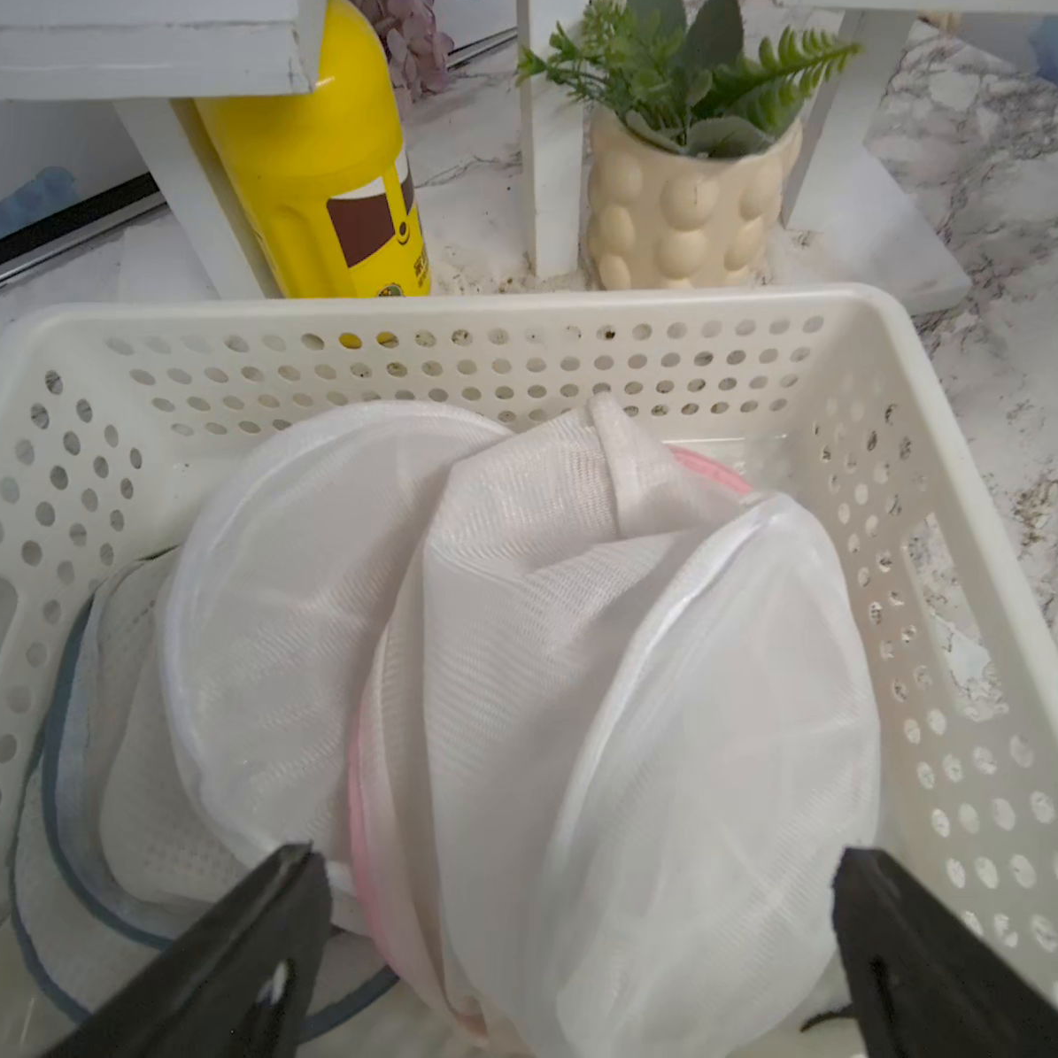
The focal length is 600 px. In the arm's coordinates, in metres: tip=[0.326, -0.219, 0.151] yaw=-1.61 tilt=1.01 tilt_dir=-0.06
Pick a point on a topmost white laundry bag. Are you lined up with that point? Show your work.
Topmost white laundry bag: at (640, 686)
Where the gripper would land if lowered vertically: (572, 885)
Offset right in the image ≈ 0.016 m
Offset up in the image ≈ 0.039 m
Image right, in the arm's axes = (cos(yaw), sin(yaw)) = (cos(-1.61), sin(-1.61)) = (-0.039, -0.999)
Image up, in the arm's axes = (-sin(yaw), cos(yaw)) = (0.999, -0.039)
Move = offset right * image right + offset up * image up = 0.016 * (-0.039, -0.999) + 0.039 * (0.999, -0.039) = (0.038, -0.018) m
Target = tip + move = (0.326, -0.219) + (0.038, -0.018) = (0.364, -0.237) m
Length of the move = sqrt(0.038^2 + (-0.018)^2) = 0.042 m
Lined up (within 0.02 m)? 0.042 >= 0.02, so no
